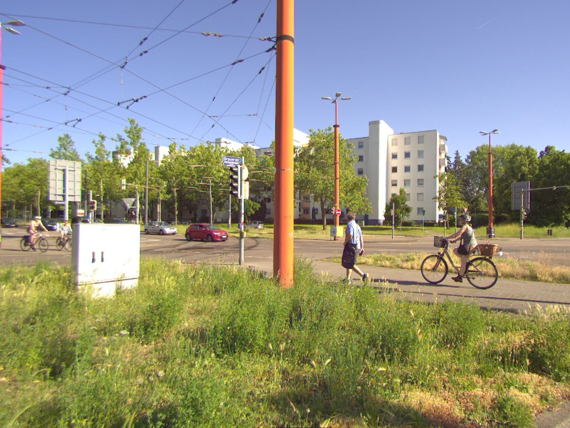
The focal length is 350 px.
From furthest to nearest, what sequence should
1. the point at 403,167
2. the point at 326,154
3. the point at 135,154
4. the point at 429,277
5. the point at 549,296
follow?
the point at 403,167, the point at 326,154, the point at 135,154, the point at 429,277, the point at 549,296

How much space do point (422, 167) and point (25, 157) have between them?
74.0 meters

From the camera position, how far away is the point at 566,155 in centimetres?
5474

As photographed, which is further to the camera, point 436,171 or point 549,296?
point 436,171

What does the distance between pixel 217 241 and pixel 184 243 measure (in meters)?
2.68

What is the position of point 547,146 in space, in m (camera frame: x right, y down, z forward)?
(57.27, -14.21, 73.79)

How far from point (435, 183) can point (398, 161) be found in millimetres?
8556

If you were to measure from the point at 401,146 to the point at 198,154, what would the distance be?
41.1 metres

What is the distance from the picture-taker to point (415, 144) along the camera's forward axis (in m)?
70.0

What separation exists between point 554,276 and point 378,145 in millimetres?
63489

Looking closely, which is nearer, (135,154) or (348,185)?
(135,154)

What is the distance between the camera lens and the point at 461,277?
322 inches

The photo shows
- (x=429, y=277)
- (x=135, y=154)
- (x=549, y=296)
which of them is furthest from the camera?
(x=135, y=154)

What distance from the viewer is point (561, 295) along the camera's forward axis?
691cm

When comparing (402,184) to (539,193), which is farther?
(402,184)

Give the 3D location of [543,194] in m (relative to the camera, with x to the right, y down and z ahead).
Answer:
(42.05, -3.07, 55.00)

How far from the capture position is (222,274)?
7687 millimetres

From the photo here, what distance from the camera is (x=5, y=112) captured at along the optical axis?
19763 mm

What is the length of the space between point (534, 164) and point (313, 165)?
43234 millimetres

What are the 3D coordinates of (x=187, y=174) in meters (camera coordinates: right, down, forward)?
(-17.06, -6.61, 62.82)

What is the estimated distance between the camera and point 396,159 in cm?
7182

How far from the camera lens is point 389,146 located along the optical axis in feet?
238

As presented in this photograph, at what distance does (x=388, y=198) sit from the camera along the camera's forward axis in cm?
7269
